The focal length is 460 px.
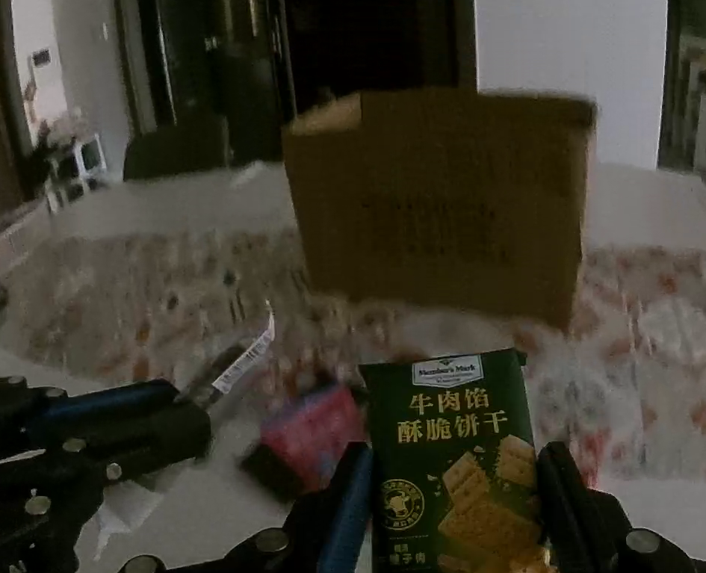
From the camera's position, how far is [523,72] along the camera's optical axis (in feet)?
4.116

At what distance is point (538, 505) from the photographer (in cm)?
9.8

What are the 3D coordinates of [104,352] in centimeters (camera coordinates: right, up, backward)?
(-25.3, -5.7, -41.1)

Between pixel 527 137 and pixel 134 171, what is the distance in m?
1.068

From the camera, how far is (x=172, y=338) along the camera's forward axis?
1.328ft

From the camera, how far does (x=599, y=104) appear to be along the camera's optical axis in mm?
1211

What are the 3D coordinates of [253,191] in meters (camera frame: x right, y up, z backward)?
(-0.169, 0.157, -0.747)

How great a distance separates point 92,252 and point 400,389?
2.349ft

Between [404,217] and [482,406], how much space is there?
0.759 feet

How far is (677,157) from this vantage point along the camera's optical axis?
110.29 inches

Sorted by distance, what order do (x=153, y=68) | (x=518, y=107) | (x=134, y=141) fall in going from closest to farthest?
(x=518, y=107) < (x=134, y=141) < (x=153, y=68)

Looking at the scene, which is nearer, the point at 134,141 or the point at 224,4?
the point at 134,141

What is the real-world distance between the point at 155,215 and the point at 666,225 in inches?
30.58

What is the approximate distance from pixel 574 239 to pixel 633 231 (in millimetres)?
221

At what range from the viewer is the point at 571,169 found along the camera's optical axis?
0.256 m

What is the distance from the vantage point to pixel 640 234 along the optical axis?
427 mm

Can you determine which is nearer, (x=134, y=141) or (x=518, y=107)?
(x=518, y=107)

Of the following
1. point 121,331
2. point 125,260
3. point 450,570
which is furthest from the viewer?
point 125,260

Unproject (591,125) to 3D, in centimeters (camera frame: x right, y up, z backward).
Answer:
(14.6, 10.7, -25.3)

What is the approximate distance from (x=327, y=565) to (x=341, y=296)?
34.2 cm

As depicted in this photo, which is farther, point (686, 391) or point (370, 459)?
point (686, 391)

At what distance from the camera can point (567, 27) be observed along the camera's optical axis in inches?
44.35

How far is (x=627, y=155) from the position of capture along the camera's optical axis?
1.252 meters
